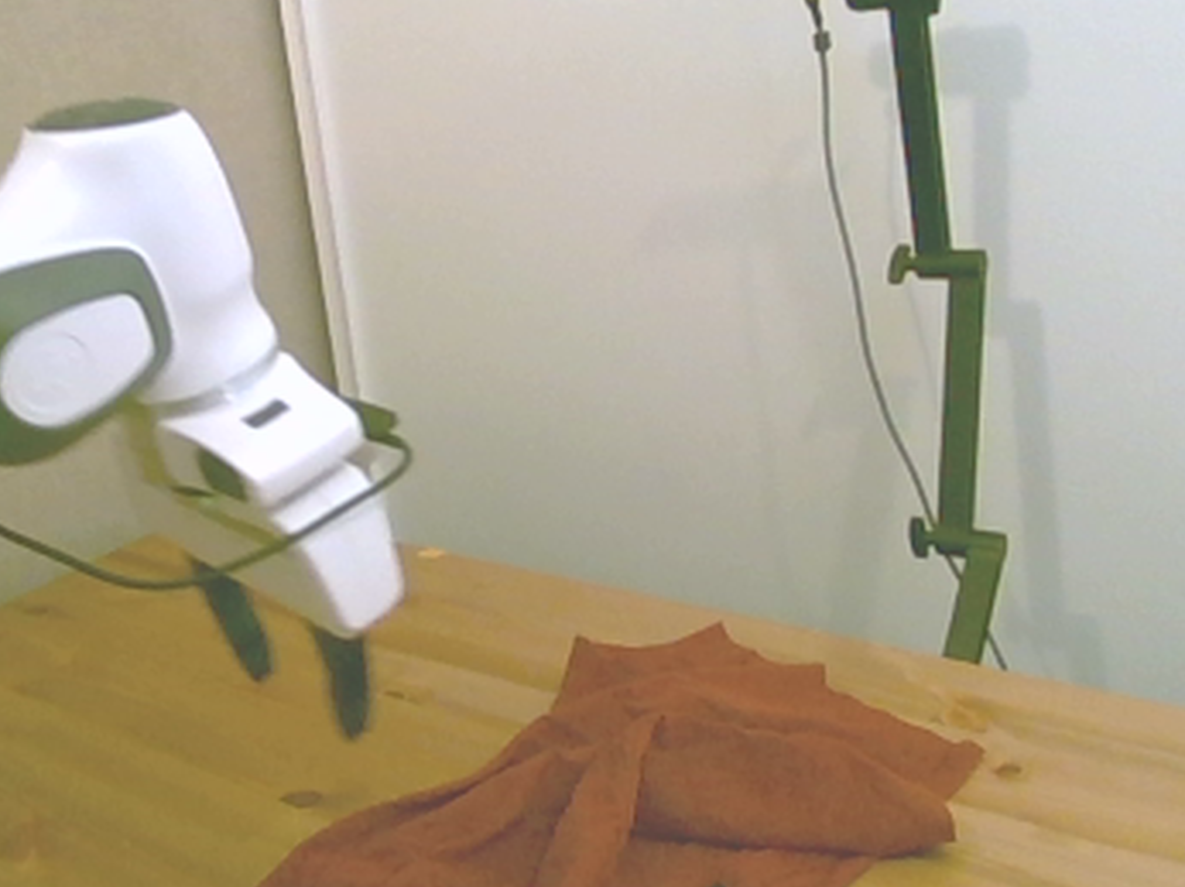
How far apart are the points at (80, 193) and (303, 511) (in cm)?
17.1
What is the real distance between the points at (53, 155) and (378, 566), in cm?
23.6
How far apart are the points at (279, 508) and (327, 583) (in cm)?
4.2
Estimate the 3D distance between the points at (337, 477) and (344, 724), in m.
0.162
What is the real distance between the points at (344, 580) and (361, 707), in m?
0.125
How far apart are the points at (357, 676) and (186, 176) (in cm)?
27.9
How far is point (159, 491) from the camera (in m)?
0.719
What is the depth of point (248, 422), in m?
0.615
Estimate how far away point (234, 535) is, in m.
0.670
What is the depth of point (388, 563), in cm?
63.2
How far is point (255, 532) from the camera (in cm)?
65.1
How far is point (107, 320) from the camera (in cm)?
55.4
